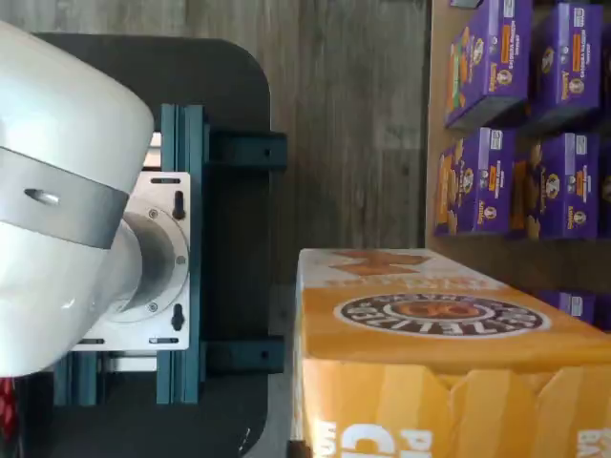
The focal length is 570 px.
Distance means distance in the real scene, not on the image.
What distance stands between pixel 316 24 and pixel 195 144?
51.9cm

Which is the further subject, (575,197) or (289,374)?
(289,374)

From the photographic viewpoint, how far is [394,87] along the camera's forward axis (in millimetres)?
1039

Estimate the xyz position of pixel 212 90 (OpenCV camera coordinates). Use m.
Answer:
(-0.120, -0.177, 0.683)

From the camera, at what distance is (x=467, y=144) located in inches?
31.98

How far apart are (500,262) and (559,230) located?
0.622ft

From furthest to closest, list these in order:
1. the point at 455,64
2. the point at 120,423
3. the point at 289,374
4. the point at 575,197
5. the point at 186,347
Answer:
the point at 289,374, the point at 455,64, the point at 575,197, the point at 120,423, the point at 186,347

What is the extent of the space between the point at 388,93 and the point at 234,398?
61.9cm

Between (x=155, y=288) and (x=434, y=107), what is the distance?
1.982 ft

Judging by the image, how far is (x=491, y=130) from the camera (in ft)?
2.515

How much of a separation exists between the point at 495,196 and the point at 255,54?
1.673 feet

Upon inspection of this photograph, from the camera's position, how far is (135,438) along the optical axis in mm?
669

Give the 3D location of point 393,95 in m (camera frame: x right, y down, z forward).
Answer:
(0.145, -0.259, 1.039)

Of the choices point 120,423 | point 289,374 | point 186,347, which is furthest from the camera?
point 289,374

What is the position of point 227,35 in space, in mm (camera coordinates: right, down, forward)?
(-152, -360, 1023)

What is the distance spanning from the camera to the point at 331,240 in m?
1.026

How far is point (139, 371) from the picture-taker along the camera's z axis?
670 millimetres

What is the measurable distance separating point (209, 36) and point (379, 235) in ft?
1.516

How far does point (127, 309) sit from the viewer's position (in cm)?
57.8

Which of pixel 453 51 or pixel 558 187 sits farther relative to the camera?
pixel 453 51

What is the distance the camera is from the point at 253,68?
2.254 ft

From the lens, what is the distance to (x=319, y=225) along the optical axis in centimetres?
102.5

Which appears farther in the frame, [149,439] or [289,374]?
[289,374]
